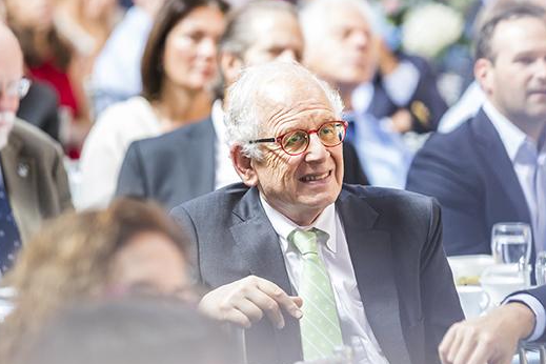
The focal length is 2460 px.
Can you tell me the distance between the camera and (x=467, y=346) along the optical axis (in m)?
4.17

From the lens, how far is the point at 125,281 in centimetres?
333

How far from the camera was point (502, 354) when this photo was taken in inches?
166

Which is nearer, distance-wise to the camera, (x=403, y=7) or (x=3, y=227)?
(x=3, y=227)

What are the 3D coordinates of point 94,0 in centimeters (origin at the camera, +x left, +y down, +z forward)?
(108, -110, 1489)

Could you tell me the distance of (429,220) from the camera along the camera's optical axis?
483 cm

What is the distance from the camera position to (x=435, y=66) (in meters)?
13.9

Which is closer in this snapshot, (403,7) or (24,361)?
(24,361)

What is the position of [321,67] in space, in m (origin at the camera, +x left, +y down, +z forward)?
(-0.22, -0.52, 11.25)

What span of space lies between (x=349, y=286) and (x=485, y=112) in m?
3.66

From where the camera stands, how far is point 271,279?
4.54m

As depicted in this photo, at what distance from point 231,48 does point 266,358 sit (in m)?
5.01

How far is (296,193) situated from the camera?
4715mm

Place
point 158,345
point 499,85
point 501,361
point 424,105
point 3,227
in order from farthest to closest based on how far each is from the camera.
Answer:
point 424,105 → point 499,85 → point 3,227 → point 501,361 → point 158,345

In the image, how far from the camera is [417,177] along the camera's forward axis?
822 cm

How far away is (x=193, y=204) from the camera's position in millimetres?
4853

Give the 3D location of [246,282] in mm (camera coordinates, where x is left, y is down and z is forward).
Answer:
(46, 175, 4280)

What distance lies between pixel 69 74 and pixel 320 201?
392 inches

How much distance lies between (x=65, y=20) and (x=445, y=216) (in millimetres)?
6956

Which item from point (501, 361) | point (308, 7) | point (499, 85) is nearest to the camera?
point (501, 361)

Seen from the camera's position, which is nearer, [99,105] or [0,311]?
[0,311]

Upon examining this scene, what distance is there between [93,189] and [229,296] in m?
5.75

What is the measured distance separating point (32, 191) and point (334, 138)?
2.88 m
